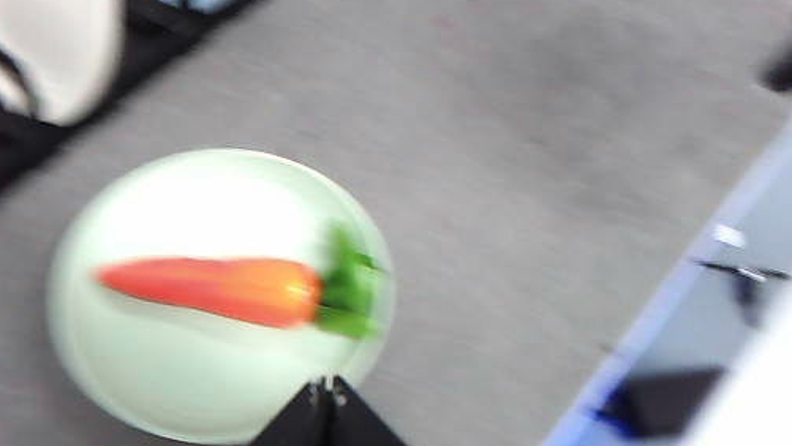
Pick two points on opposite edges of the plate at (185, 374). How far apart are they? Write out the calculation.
Actual span ~ 20.2 cm
Opposite edges: (66, 368), (367, 215)
Apparent span = sqrt((367 - 66)**2 + (368 - 215)**2) = 338 px
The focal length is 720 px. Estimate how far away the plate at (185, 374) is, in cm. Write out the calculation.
Distance from the camera = focal length * actual span / apparent span = 720 * 20.2 / 338 = 43.0 cm
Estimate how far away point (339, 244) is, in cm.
46.0
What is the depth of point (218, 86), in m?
0.547
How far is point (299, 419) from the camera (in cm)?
11.0
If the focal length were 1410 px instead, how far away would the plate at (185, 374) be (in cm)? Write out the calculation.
Distance from the camera = focal length * actual span / apparent span = 1410 * 20.2 / 338 = 84.3 cm
